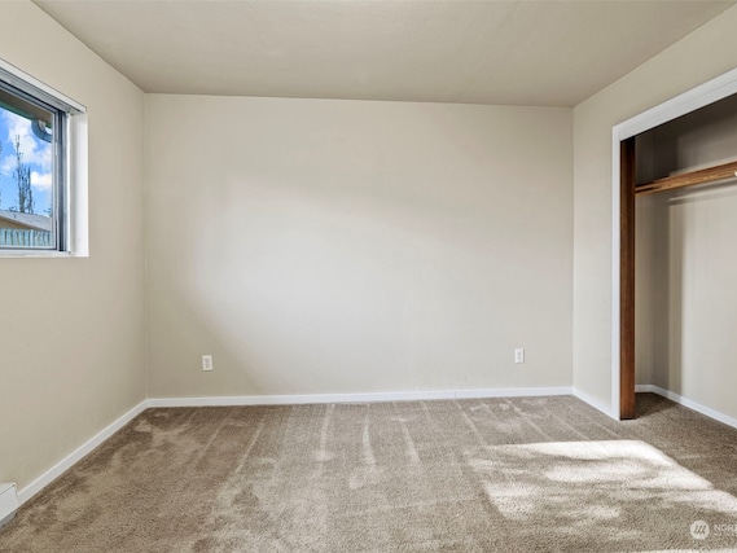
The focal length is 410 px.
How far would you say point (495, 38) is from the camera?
2.35m

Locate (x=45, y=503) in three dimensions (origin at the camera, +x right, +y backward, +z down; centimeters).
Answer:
(-152, -196, 107)

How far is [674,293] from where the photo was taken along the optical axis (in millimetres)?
3299

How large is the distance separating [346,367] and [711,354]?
8.85ft

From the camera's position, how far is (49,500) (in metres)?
1.98

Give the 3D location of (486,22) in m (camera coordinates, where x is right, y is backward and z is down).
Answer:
(0.63, -2.19, -1.35)

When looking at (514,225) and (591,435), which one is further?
(514,225)

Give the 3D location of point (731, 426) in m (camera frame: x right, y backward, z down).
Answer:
(2.44, -2.76, 1.01)

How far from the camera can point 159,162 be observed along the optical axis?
3173mm

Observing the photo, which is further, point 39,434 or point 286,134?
point 286,134

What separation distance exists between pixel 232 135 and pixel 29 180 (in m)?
1.39

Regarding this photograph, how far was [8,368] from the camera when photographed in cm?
188

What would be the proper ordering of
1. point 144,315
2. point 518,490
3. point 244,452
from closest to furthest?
1. point 518,490
2. point 244,452
3. point 144,315

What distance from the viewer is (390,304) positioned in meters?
3.34

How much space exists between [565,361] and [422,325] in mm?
1265

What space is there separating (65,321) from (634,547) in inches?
114

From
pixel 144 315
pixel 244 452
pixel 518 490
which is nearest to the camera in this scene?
pixel 518 490

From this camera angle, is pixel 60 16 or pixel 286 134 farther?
pixel 286 134

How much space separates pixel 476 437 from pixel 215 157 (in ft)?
9.04

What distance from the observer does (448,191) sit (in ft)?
11.0

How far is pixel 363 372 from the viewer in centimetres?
334

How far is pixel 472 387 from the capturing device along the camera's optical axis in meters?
3.41

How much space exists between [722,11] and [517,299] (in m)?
2.12
